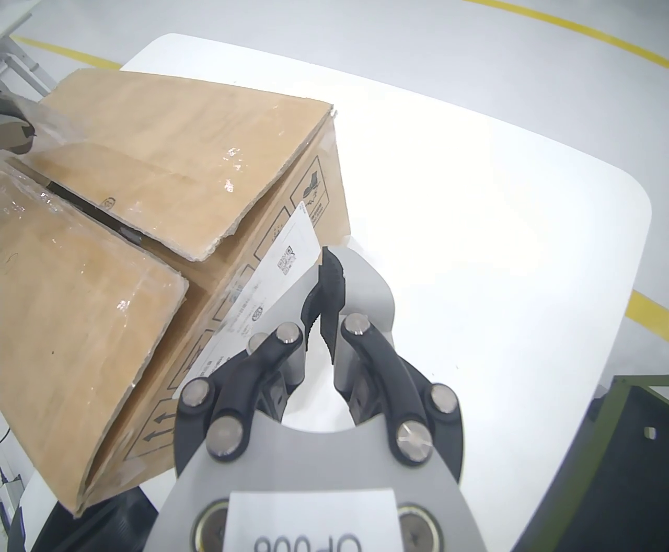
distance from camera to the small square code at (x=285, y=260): 172 mm.
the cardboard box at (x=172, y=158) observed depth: 150 mm.
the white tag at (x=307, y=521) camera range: 46 mm.
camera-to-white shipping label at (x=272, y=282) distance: 166 mm.
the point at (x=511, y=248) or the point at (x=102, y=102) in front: The point at (x=102, y=102).
